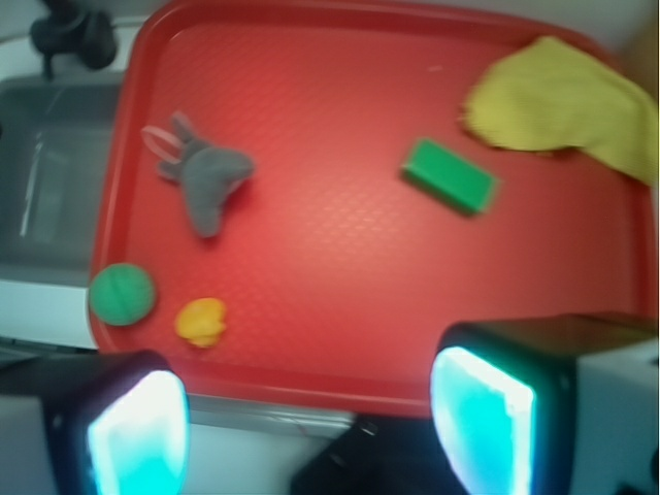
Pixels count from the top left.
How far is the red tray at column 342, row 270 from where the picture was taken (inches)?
9.5 in
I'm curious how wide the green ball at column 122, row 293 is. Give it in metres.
0.040 m
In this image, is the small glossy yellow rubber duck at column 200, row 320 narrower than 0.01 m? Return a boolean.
false
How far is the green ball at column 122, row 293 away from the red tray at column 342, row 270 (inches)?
5.7 in
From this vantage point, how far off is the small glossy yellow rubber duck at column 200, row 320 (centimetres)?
21.3 cm
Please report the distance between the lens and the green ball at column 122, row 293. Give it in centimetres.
20.8 cm
